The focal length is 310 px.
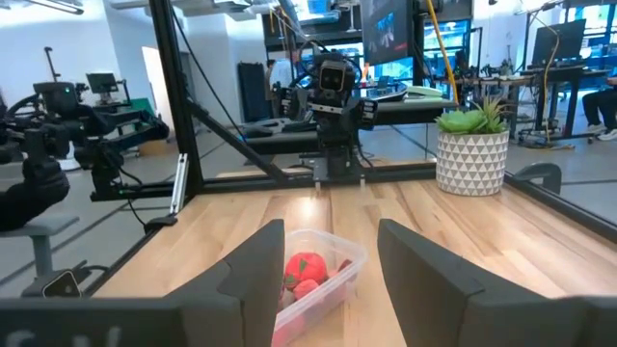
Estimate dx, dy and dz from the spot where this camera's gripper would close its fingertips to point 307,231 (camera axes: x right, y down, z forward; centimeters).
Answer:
(-0.8, 6.0, 32.5)

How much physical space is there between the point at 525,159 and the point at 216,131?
3.693m

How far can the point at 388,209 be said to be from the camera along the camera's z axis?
0.604 meters

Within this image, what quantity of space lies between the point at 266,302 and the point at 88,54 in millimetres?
4953

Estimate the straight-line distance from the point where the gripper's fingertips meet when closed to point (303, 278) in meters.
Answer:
0.259

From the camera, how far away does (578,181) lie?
103.72 inches

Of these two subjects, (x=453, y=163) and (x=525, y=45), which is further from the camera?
(x=525, y=45)

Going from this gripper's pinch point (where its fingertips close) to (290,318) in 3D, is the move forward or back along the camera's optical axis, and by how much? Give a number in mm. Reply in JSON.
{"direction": "forward", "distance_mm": 178}

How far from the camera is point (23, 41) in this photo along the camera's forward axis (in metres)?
3.718

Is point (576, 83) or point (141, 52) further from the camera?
point (141, 52)

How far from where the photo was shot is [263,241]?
0.085 m

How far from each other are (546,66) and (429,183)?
3.973m

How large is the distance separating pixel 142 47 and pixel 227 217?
4812 millimetres

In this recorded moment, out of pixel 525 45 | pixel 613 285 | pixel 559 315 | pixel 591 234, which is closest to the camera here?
pixel 559 315

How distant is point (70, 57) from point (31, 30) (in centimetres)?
46.9

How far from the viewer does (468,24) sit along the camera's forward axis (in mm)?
4355

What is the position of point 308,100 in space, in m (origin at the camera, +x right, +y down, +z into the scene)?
(0.005, -0.141, 0.592)

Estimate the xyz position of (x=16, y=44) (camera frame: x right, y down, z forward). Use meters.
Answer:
(-3.455, -1.561, 3.708)

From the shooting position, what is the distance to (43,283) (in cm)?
36.5

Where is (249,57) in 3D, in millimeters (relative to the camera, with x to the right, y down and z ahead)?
(-828, -1734, 4584)

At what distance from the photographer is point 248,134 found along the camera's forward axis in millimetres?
1153

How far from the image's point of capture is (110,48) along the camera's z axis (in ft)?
12.938

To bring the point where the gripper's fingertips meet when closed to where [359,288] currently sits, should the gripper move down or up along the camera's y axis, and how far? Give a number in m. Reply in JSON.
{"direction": "down", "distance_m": 0.123}

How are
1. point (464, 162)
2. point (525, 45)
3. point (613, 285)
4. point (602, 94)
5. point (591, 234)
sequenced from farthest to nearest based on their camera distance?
point (525, 45) → point (602, 94) → point (464, 162) → point (591, 234) → point (613, 285)

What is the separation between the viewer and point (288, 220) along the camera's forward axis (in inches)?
23.53

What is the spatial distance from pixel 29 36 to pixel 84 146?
14.433 feet

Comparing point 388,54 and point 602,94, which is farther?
point 602,94
